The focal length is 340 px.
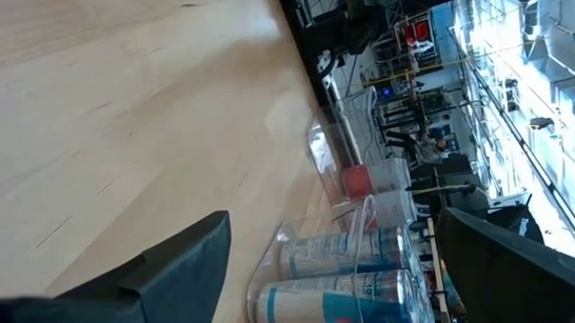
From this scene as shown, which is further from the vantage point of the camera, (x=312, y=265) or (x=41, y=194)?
(x=312, y=265)

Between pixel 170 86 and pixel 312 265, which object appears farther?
pixel 312 265

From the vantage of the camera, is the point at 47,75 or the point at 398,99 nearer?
the point at 47,75

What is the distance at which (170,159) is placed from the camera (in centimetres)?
26.1

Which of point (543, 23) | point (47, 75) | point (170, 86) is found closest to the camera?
point (47, 75)

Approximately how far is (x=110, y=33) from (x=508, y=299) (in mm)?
263

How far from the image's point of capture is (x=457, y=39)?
391.6 centimetres

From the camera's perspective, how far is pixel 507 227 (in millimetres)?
2593

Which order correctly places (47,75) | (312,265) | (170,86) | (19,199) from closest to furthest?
(19,199) → (47,75) → (170,86) → (312,265)

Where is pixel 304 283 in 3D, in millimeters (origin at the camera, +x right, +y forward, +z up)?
(16, 305, -110)

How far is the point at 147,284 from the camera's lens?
2.42 inches

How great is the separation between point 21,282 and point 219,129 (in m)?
0.20

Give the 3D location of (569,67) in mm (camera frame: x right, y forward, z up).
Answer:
(3057, 3593, 1017)

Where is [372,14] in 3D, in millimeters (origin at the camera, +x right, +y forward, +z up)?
(138, 552, 239)

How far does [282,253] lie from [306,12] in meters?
0.44

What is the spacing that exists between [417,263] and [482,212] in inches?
132.66

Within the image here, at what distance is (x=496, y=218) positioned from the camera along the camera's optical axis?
8.910 feet

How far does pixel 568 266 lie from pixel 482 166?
4564mm

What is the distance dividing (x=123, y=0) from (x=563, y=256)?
0.29m

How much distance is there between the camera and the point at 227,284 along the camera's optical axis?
289mm

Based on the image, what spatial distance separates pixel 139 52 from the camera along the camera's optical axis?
0.842ft

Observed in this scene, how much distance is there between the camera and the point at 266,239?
0.36 m

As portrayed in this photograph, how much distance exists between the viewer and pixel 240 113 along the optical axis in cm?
37.5
